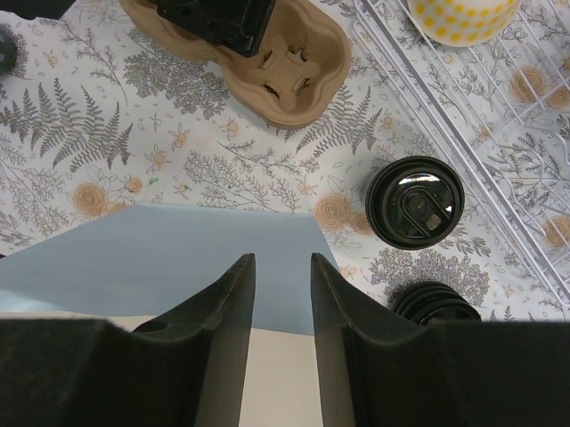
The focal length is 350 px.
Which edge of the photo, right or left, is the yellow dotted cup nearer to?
right
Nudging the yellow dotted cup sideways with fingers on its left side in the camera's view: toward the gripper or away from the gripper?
away from the gripper
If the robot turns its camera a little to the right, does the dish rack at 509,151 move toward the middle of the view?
yes
